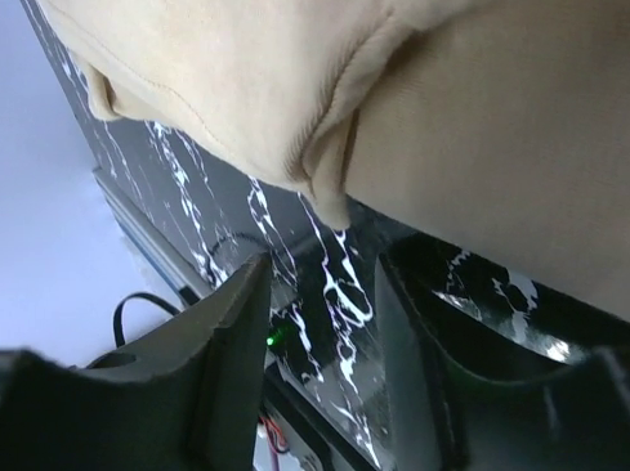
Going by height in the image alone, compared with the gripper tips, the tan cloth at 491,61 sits higher.
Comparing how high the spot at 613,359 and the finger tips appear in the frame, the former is lower.
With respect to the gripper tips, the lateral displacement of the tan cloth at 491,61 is 25 millimetres right.
